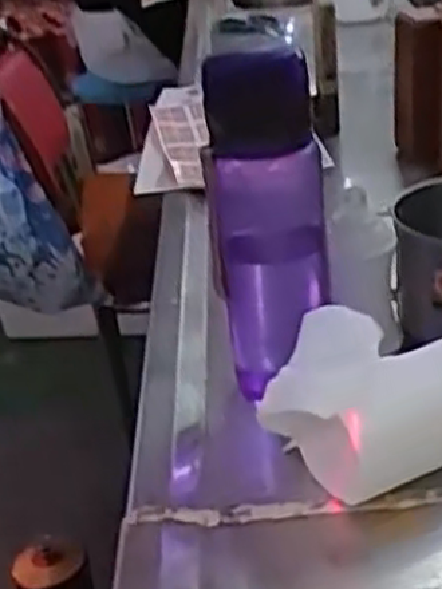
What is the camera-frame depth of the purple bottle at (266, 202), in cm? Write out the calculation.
Opposite edges: (219, 54), (257, 400)
Physical size parallel to the image plane ≈ 22.8 cm
Size in the image = √((257 - 219)² + (400 - 54)²) = 348 px
Focal length ≈ 1020 px
Depth = focal length · physical size / size in the image = 1020 · 22.8 / 348 = 66.8 cm
